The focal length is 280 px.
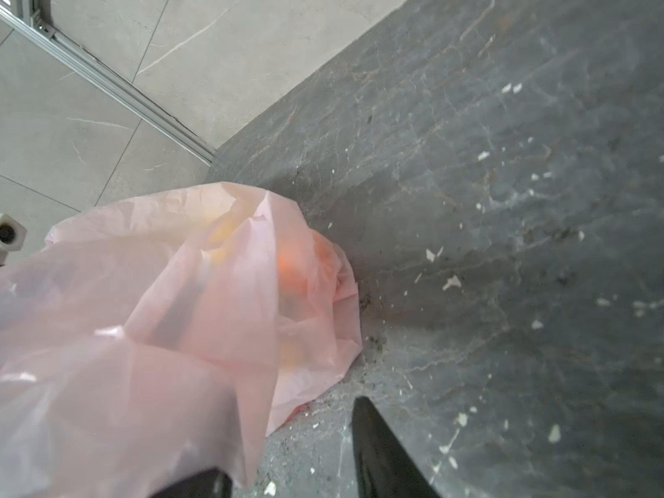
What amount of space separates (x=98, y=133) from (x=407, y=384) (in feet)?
2.543

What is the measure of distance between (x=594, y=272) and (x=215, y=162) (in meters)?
0.698

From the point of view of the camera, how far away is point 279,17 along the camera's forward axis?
43.2 centimetres

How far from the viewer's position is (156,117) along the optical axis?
25.76 inches

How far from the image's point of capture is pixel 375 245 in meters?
0.242

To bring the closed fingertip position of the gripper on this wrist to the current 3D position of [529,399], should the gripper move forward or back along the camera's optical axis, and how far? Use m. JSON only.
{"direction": "forward", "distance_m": 0.054}

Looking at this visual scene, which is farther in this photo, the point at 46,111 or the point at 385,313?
the point at 46,111

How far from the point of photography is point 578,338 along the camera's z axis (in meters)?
0.147

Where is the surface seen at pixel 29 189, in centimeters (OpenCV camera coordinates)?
(-60.3, -11.3, 47.9)

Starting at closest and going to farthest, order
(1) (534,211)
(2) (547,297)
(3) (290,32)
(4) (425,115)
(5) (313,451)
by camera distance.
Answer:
(2) (547,297) < (1) (534,211) < (5) (313,451) < (4) (425,115) < (3) (290,32)

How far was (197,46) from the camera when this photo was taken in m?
0.496

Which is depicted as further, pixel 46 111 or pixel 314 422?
pixel 46 111

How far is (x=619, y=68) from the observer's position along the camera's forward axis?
0.603 ft

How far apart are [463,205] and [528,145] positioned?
50 mm

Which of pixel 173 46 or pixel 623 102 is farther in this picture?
pixel 173 46

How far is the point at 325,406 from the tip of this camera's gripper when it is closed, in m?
0.133

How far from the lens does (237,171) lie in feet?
1.748

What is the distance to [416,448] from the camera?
0.166 m

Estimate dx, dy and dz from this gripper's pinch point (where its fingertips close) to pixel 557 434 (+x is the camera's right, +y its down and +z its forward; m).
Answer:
(0.112, 0.026, 0.044)

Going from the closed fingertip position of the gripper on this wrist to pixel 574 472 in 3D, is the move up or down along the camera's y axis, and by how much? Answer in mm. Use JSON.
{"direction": "down", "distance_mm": 36}

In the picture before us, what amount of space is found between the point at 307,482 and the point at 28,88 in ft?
2.659

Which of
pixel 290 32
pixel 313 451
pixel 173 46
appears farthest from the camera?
pixel 173 46

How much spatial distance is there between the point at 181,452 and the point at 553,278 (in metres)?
0.181

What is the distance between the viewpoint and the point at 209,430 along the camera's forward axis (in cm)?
6.9

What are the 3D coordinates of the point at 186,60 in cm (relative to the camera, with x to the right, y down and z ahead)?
(-29.5, -35.5, 52.5)

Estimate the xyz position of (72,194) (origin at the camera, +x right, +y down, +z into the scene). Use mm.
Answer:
(-558, -111, 529)
